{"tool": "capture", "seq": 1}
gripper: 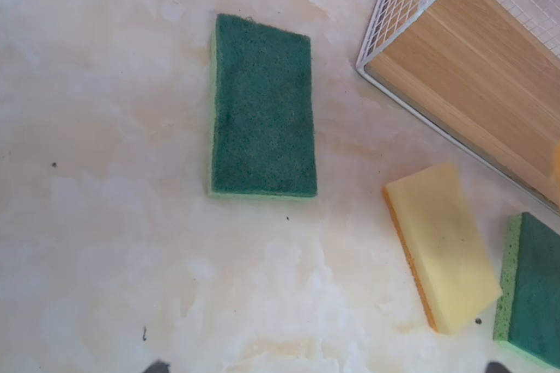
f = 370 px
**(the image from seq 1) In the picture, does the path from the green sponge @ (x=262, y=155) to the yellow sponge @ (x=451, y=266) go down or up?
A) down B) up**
A

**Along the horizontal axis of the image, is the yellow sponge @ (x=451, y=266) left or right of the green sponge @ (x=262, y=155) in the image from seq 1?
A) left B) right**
B

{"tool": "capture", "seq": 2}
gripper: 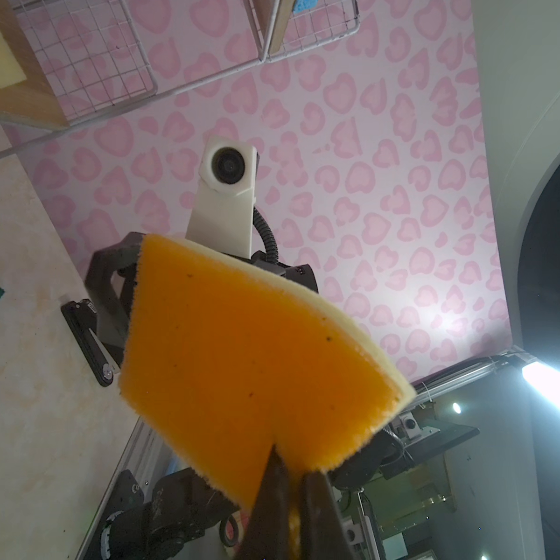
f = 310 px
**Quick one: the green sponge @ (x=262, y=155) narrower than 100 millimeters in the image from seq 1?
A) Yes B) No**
A

